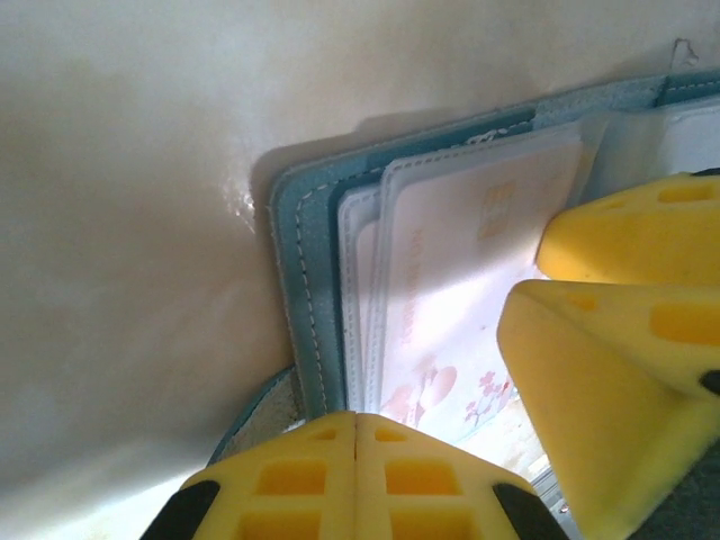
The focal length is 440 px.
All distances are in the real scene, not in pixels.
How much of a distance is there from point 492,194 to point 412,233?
21 millimetres

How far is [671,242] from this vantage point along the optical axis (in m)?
0.090

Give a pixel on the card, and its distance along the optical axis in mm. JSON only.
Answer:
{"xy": [461, 259], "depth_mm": 92}

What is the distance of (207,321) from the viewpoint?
7.3 cm

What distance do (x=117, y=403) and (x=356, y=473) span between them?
40 mm

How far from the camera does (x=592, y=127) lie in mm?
100

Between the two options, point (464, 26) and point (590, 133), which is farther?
point (590, 133)

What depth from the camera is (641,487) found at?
0.059 metres

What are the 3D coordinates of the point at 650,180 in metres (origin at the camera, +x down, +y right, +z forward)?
(-0.024, 0.076, 0.111)

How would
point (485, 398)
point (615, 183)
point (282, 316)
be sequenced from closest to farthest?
1. point (282, 316)
2. point (615, 183)
3. point (485, 398)

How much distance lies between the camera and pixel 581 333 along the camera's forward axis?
0.211 feet

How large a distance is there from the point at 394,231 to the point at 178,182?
3.6cm

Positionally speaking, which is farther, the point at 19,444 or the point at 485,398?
the point at 485,398

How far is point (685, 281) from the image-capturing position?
90 mm

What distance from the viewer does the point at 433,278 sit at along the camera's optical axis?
3.51 inches

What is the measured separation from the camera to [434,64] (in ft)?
0.239

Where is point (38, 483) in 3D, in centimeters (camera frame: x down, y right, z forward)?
(3.4, -5.1, 7.1)
